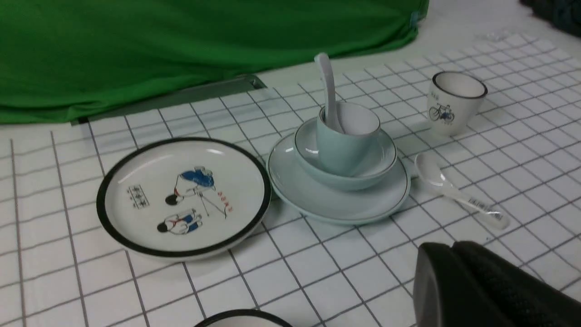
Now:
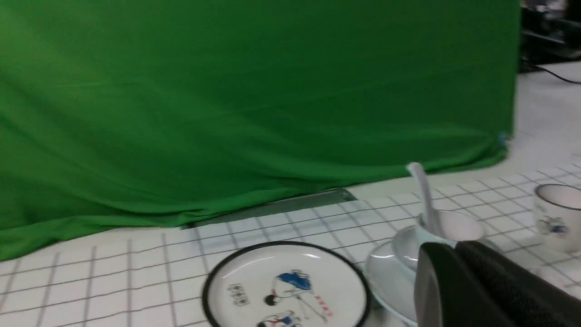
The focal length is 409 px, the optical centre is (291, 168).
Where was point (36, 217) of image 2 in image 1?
out of view
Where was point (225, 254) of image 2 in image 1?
[123, 154]
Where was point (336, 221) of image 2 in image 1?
[243, 112]
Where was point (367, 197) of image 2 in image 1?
[277, 85]
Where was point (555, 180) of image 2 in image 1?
[454, 64]
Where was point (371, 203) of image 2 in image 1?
[280, 91]
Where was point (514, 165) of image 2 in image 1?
[420, 47]
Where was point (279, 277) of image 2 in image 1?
[182, 175]
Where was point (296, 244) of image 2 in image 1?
[198, 139]
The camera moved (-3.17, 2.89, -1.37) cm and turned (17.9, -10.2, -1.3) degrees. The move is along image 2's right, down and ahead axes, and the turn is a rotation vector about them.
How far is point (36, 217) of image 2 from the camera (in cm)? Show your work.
Same point in image 1: out of view, so can't triangulate
Depth by eye ≈ 58.5 cm
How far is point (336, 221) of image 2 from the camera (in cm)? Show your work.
Same point in image 1: (243, 112)
Lens distortion: small
With the camera's turn undone = (243, 112) rotated by (-17.9, 10.2, 1.3) degrees = (316, 241)
Shift in x = 316 − 336 = -20 px
Pixels from centre = 316 − 291 = 25 px
Depth = (focal length × move right − pixels from centre × move ahead) / shift = (409 × (-3.17) − 25 × (-1.37)) / (-20) = (-1296.53 − (-34.25)) / (-20) = -1262.28 / (-20) = 63.1 cm
